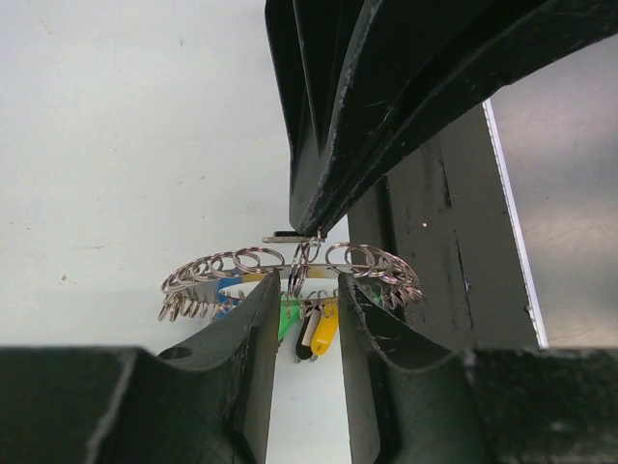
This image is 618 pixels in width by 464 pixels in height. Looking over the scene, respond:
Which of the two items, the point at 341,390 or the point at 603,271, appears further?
the point at 603,271

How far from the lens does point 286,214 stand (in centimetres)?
36.0

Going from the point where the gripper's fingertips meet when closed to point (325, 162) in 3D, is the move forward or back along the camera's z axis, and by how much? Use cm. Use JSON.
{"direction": "back", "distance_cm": 3.7}

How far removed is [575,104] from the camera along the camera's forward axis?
42.2 centimetres

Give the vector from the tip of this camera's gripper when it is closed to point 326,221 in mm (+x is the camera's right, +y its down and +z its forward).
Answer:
(7, -22, -14)

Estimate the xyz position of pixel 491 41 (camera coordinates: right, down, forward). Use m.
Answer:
(0.037, -0.040, 0.077)

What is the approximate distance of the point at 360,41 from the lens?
0.08 metres

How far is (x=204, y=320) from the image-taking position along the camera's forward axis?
0.32m

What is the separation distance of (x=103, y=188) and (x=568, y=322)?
45.0cm

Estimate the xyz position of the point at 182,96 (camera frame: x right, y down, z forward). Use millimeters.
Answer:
(-135, -144, 390)

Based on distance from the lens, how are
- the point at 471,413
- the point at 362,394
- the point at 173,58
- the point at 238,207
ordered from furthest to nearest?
the point at 173,58
the point at 238,207
the point at 362,394
the point at 471,413

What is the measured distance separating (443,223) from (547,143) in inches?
6.25

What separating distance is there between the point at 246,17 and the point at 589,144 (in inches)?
16.01

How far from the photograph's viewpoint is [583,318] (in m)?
0.35

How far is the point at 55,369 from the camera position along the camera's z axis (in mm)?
34

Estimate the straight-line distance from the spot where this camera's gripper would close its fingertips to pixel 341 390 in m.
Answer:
0.20

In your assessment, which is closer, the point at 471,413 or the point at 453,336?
the point at 471,413

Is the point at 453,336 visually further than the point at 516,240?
No

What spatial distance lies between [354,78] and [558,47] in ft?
0.14

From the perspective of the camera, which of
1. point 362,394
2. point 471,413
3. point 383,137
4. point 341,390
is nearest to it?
point 471,413

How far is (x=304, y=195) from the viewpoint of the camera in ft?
0.43

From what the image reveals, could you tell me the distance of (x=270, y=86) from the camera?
0.40 metres

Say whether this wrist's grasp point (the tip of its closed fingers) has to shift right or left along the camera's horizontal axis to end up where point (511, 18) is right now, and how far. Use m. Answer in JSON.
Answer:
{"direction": "right", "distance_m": 0.041}

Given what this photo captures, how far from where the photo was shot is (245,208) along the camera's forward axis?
1.173 ft

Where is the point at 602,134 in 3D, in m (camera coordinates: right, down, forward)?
(0.320, -0.110, 0.412)

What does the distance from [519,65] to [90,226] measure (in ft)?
1.18

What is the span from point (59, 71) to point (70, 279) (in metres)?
0.22
